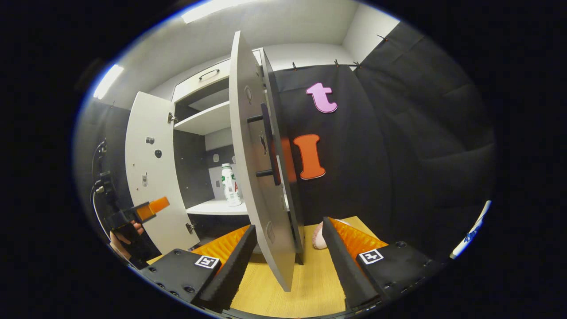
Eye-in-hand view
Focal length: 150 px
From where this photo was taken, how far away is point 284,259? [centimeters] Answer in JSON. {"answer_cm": 25.9}
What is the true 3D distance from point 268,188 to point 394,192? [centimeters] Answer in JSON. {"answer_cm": 95.5}
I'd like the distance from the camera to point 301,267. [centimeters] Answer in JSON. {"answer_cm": 44.7}
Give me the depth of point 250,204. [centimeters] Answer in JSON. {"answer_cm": 19.6}
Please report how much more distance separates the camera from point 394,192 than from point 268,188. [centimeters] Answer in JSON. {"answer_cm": 47.7}
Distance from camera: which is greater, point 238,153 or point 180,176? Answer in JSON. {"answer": "point 180,176"}
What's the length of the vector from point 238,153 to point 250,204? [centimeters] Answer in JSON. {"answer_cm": 8.8}
